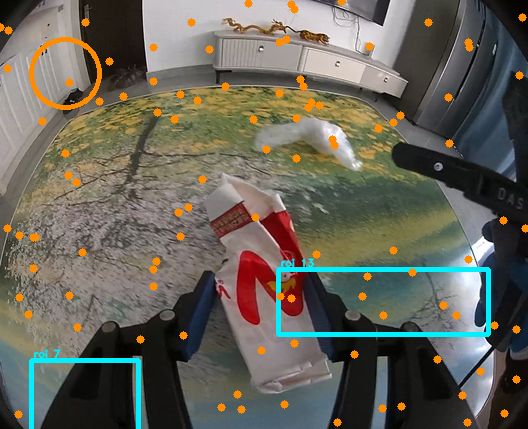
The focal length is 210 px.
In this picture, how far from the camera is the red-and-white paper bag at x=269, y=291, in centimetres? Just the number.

10.7

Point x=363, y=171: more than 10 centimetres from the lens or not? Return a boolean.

True

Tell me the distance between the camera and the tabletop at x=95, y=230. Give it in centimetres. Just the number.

13.1

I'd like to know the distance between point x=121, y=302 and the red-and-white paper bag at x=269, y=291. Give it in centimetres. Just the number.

10.0

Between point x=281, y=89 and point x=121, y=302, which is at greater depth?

point x=281, y=89

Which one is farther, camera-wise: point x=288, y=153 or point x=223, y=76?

point x=223, y=76

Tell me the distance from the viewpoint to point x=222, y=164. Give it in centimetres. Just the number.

18.5

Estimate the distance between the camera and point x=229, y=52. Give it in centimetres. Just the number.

111.7

